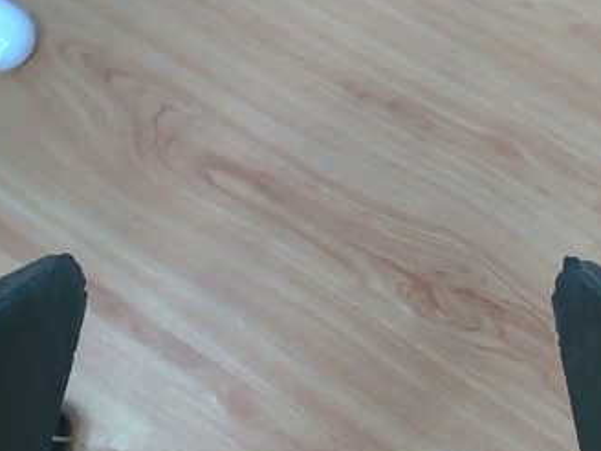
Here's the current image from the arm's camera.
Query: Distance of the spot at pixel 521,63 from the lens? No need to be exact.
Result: 43 centimetres
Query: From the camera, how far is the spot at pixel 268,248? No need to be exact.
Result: 43 centimetres
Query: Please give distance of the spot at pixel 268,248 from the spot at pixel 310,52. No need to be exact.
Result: 12 centimetres
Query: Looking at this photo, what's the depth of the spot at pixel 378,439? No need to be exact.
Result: 40 centimetres
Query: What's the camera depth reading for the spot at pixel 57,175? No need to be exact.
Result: 46 centimetres
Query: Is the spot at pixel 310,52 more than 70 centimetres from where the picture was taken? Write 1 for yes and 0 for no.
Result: 0
